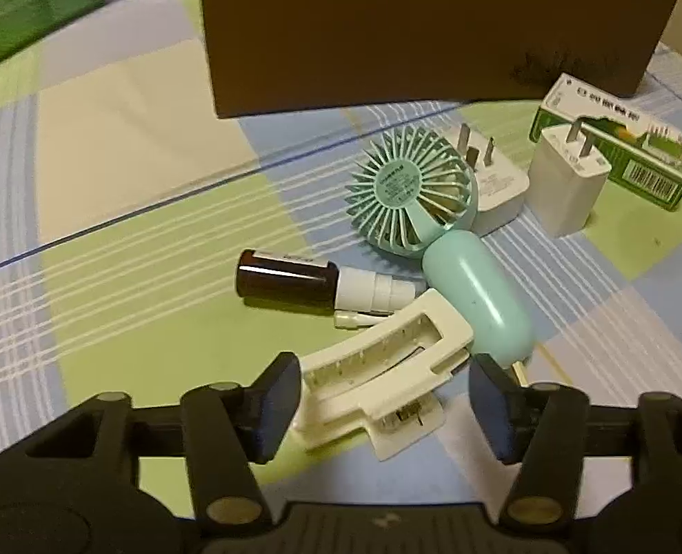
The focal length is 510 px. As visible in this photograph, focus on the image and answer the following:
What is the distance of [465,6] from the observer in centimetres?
28.3

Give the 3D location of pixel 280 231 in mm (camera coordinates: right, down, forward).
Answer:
(-33, -25, 281)

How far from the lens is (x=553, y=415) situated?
8.8cm

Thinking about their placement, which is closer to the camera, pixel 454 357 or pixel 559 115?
pixel 454 357

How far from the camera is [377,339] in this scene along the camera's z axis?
0.21 metres

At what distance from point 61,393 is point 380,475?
0.15 meters

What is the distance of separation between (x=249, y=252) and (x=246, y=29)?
0.14 m

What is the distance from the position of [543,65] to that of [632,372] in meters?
0.23

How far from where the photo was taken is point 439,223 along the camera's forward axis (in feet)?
0.78

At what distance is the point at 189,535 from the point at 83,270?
238 mm

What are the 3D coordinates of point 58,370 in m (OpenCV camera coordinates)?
(-0.141, 0.048, 0.227)

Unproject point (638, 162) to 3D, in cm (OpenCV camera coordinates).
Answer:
(19.1, -7.2, 28.6)

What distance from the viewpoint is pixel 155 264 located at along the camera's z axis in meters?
0.27

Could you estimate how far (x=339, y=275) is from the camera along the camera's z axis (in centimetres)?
23.9

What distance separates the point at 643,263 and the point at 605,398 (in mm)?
97

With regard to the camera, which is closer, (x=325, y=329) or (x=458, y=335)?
(x=458, y=335)

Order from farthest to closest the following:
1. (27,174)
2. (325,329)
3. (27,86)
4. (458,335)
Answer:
(27,86) > (27,174) > (325,329) > (458,335)

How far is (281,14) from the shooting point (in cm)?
27.2

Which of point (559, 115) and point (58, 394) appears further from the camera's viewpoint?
point (559, 115)

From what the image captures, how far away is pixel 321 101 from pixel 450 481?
25.0 cm

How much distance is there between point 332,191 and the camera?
0.30 m

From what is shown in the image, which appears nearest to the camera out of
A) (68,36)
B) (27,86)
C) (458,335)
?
(458,335)

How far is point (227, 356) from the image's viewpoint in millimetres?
237
